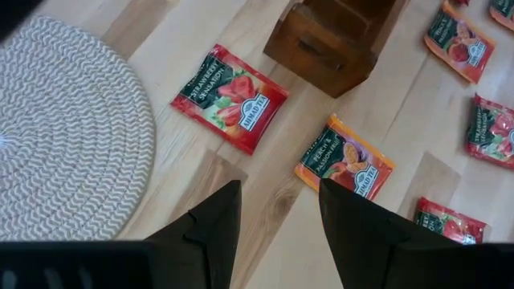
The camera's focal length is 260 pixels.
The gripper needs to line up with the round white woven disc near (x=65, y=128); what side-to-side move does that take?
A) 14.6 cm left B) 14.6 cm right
A)

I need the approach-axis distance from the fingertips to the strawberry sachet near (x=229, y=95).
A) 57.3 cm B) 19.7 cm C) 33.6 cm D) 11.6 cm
D)

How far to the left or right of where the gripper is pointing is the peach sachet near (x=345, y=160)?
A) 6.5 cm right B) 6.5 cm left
A)

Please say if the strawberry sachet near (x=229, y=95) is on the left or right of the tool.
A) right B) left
B)

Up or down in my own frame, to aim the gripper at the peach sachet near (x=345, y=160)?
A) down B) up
A)

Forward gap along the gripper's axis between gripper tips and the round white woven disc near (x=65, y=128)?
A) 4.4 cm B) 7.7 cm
B)

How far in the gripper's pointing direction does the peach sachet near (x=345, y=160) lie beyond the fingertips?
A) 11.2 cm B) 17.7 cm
A)

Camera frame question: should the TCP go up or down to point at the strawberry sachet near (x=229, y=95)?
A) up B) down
A)

